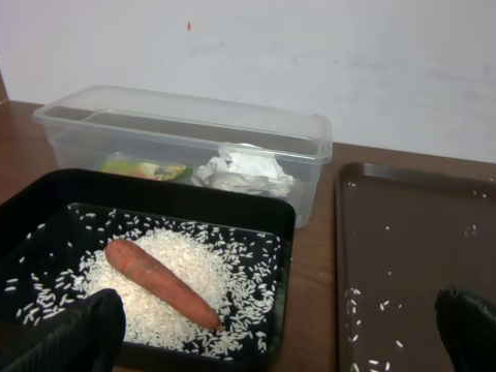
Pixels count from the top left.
**How long is it, the white tissue?**
9.6 centimeters

